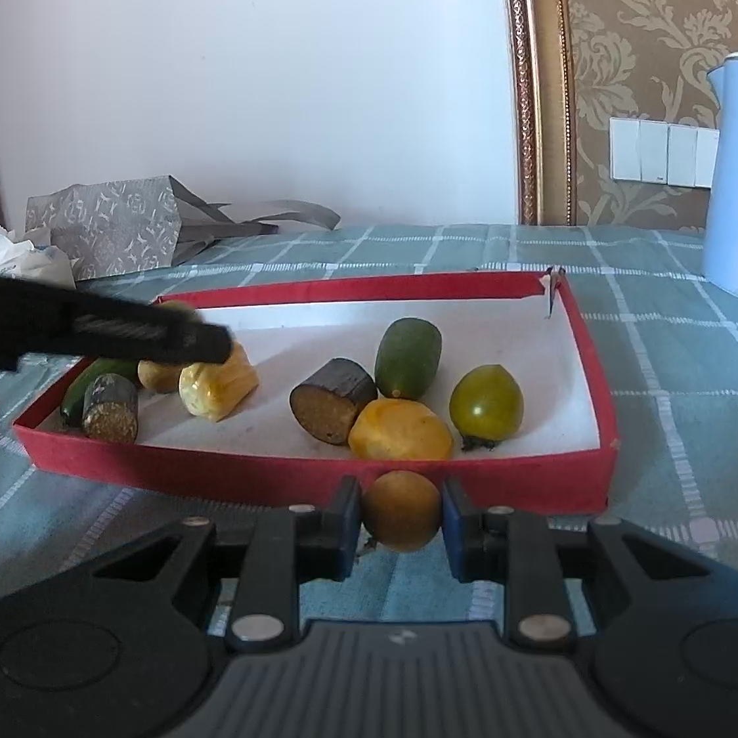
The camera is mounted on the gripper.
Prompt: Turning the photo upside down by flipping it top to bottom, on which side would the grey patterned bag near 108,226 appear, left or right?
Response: left

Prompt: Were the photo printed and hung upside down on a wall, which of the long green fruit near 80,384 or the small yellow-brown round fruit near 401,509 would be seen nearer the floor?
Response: the long green fruit

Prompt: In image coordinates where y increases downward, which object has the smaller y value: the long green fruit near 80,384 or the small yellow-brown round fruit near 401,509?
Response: the long green fruit

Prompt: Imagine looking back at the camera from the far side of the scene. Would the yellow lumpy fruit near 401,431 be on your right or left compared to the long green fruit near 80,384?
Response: left

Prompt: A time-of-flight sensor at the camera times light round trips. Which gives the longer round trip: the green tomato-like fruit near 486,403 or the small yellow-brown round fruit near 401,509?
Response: the green tomato-like fruit

